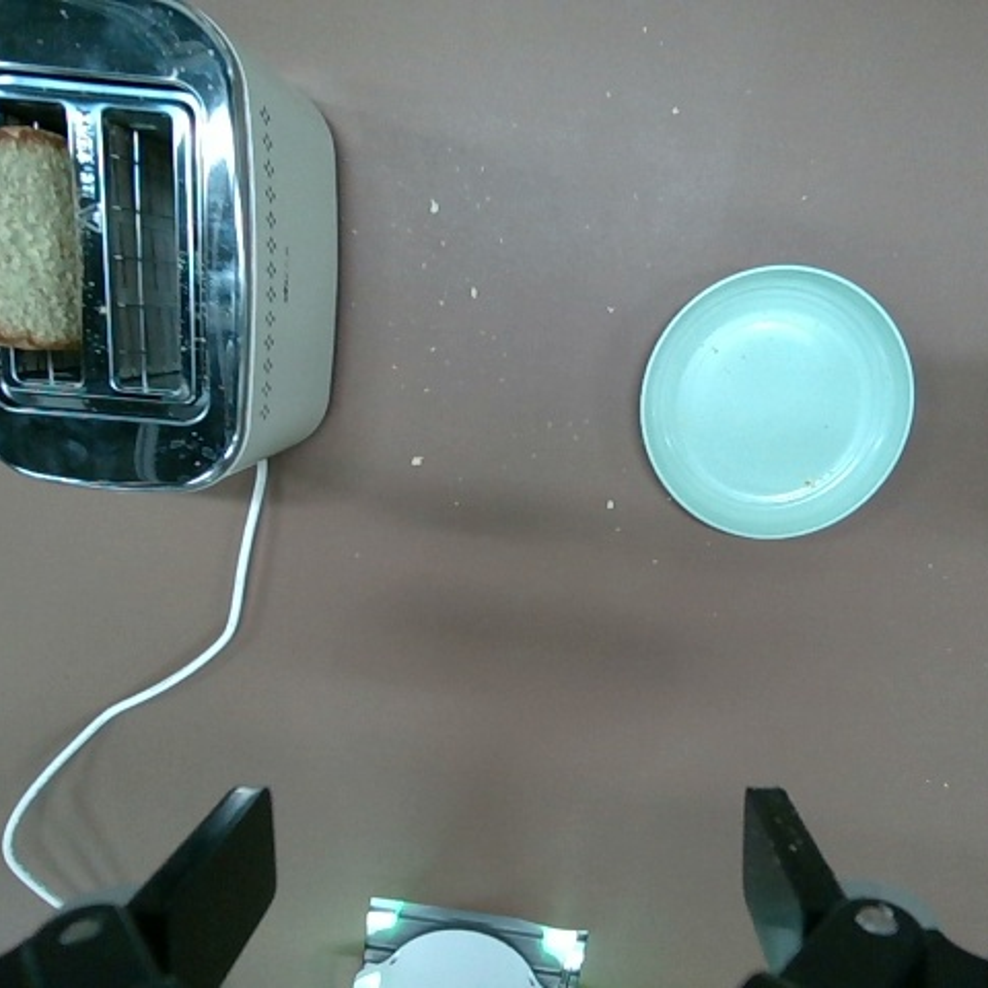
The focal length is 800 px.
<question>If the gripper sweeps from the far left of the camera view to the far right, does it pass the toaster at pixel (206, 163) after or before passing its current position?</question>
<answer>before</answer>
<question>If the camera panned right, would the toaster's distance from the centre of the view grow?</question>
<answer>yes</answer>
